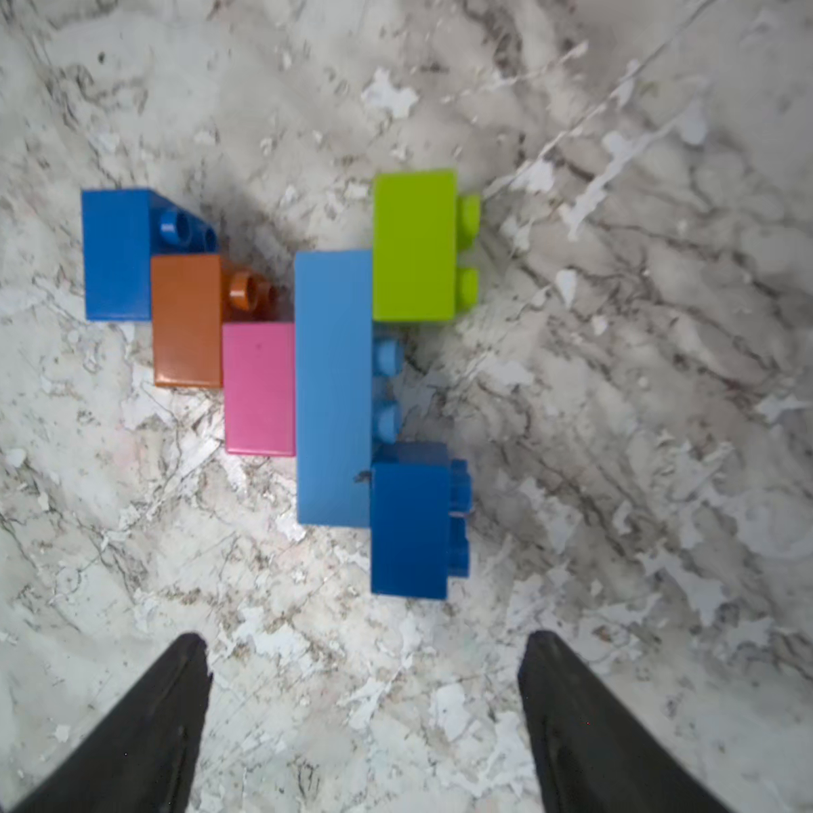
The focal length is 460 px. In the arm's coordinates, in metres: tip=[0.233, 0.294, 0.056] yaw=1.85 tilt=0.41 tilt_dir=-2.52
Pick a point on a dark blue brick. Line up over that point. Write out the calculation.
Dark blue brick: at (407, 527)
Where the gripper would land: (379, 561)
Gap right in the image ≈ 0.009 m
Gap up in the image ≈ 0.022 m
Image right, in the arm's axes = (cos(yaw), sin(yaw)) = (cos(1.85), sin(1.85)) = (-0.276, 0.961)
Image up, in the arm's axes = (-sin(yaw), cos(yaw)) = (-0.961, -0.276)
Move = gap right × image right + gap up × image up = 0.009 × (-0.276, 0.961) + 0.022 × (-0.961, -0.276) = (-0.024, 0.003) m
Target = tip + move = (0.233, 0.294) + (-0.024, 0.003) = (0.209, 0.297) m
Length of the move = √((-0.024)² + 0.003²) = 0.024 m
Lined up before moving (within 0.02 m)? 0.024 ≥ 0.02, so no
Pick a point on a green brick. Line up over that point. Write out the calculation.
Green brick: at (413, 246)
Where the gripper would land: (379, 561)
Gap right in the image ≈ 0.010 m
Gap up in the image ≈ 0.083 m
Image right, in the arm's axes = (cos(yaw), sin(yaw)) = (cos(1.85), sin(1.85)) = (-0.276, 0.961)
Image up, in the arm's axes = (-sin(yaw), cos(yaw)) = (-0.961, -0.276)
Move = gap right × image right + gap up × image up = 0.010 × (-0.276, 0.961) + 0.083 × (-0.961, -0.276) = (-0.083, -0.013) m
Target = tip + move = (0.233, 0.294) + (-0.083, -0.013) = (0.150, 0.281) m
Length of the move = √((-0.083)² + (-0.013)²) = 0.084 m
Lined up before moving (within 0.02 m)? 0.084 ≥ 0.02, so no
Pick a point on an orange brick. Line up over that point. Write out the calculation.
Orange brick: at (186, 320)
Where the gripper would land: (379, 561)
Gap right in the image ≈ -0.046 m
Gap up in the image ≈ 0.068 m
Image right, in the arm's axes = (cos(yaw), sin(yaw)) = (cos(1.85), sin(1.85)) = (-0.276, 0.961)
Image up, in the arm's axes = (-sin(yaw), cos(yaw)) = (-0.961, -0.276)
Move = gap right × image right + gap up × image up = -0.046 × (-0.276, 0.961) + 0.068 × (-0.961, -0.276) = (-0.053, -0.063) m
Target = tip + move = (0.233, 0.294) + (-0.053, -0.063) = (0.180, 0.231) m
Length of the move = √((-0.053)² + (-0.063)²) = 0.082 m
Lined up before moving (within 0.02 m)? 0.082 ≥ 0.02, so no
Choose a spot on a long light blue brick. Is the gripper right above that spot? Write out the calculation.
Long light blue brick: at (332, 450)
Where the gripper would land: (379, 561)
Gap right in the image ≈ -0.009 m
Gap up in the image ≈ 0.039 m
Image right, in the arm's axes = (cos(yaw), sin(yaw)) = (cos(1.85), sin(1.85)) = (-0.276, 0.961)
Image up, in the arm's axes = (-sin(yaw), cos(yaw)) = (-0.961, -0.276)
Move = gap right × image right + gap up × image up = -0.009 × (-0.276, 0.961) + 0.039 × (-0.961, -0.276) = (-0.035, -0.019) m
Target = tip + move = (0.233, 0.294) + (-0.035, -0.019) = (0.198, 0.275) m
Length of the move = √((-0.035)² + (-0.019)²) = 0.040 m
Lined up (within 0.02 m)? 0.040 ≥ 0.02, so no
